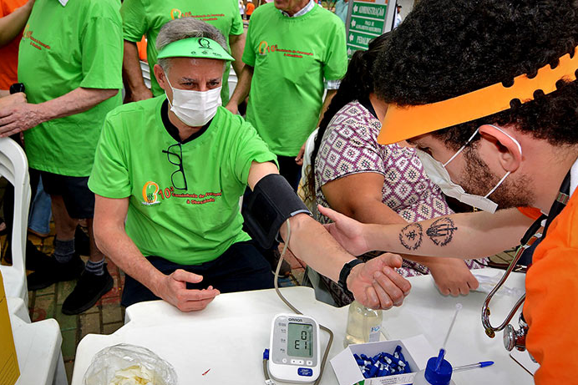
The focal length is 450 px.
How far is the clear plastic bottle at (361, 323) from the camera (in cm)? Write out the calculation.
Edges: (356, 301), (356, 344)
Real span parallel to the image plane ≈ 13.8 cm
Span in pixels = 344 - 301 = 43 px
Distance = focal length × real span / span in pixels = 450 × 13.8 / 43 = 144.4 cm
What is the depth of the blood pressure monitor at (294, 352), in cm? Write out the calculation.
Edges: (293, 313), (293, 383)
Real span parallel to the image plane ≈ 20.3 cm
Span in pixels = 383 - 313 = 70 px
Distance = focal length × real span / span in pixels = 450 × 20.3 / 70 = 130.5 cm
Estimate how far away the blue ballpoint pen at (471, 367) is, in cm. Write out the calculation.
Edges: (453, 369), (494, 362)
Real span parallel to the image plane ≈ 12.7 cm
Span in pixels = √((494 - 453)² + (369 - 362)²) = 42 px
Distance = focal length × real span / span in pixels = 450 × 12.7 / 42 = 136.1 cm
